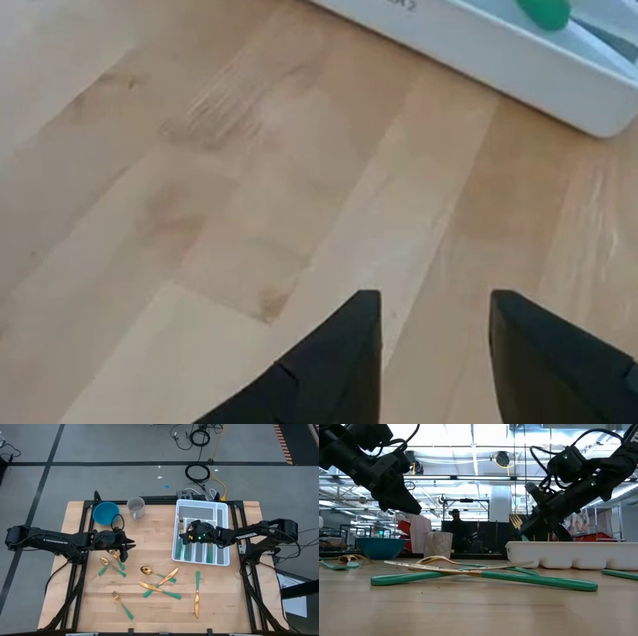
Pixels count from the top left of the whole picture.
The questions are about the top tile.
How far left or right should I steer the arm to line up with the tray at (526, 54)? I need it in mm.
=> Right by 60 mm.
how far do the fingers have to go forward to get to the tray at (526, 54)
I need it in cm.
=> 21.3 cm.
